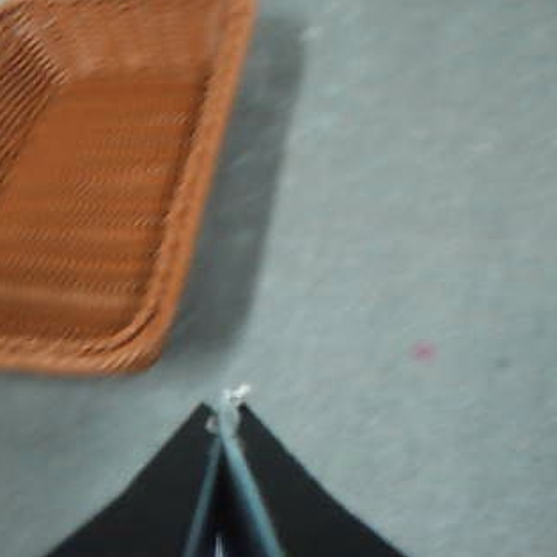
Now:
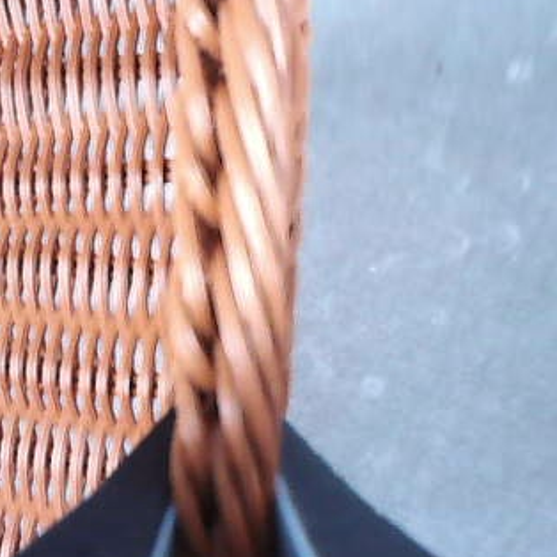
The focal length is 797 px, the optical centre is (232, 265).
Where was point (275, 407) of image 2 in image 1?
moved
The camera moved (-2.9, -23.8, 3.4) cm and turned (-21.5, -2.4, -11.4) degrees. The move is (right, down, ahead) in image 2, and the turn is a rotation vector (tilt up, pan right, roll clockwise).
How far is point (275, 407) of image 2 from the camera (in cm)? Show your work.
Same point in image 1: it moved, so can't triangulate
Depth ≈ 9.8 cm
